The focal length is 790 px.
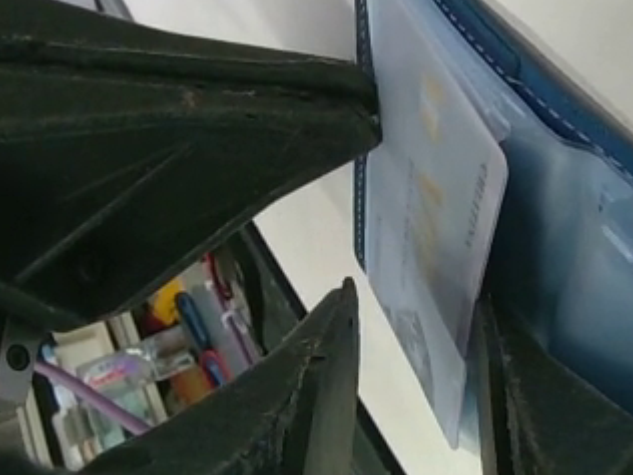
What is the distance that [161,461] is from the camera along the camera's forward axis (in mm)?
76

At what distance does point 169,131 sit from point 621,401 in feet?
0.318

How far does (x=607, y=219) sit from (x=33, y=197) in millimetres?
121

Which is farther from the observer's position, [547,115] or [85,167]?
[85,167]

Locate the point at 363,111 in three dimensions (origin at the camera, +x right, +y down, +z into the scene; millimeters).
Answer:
(10, -26, 160)

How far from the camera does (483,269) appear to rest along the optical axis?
0.132 metres

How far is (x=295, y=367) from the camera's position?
105 mm

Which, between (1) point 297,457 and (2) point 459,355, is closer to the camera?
(1) point 297,457

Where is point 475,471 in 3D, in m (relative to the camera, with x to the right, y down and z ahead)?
(0.043, 0.063, 0.210)

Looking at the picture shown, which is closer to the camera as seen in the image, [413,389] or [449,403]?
[449,403]

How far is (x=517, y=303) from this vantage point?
0.434 ft

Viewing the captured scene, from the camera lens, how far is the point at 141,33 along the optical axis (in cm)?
15.7

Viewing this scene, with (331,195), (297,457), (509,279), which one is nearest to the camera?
(297,457)

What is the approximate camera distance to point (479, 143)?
12.1 centimetres

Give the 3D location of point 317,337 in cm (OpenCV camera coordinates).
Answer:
(0.0, 1.4, 11.6)

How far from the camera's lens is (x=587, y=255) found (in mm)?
106

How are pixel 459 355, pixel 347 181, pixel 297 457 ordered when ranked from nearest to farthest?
pixel 297 457 < pixel 459 355 < pixel 347 181

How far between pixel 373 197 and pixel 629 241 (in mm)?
87

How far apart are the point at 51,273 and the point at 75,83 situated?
5.0 cm

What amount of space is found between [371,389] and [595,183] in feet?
0.640

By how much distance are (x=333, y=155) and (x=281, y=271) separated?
230 millimetres

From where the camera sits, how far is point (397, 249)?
0.562 feet

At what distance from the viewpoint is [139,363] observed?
1.022 meters
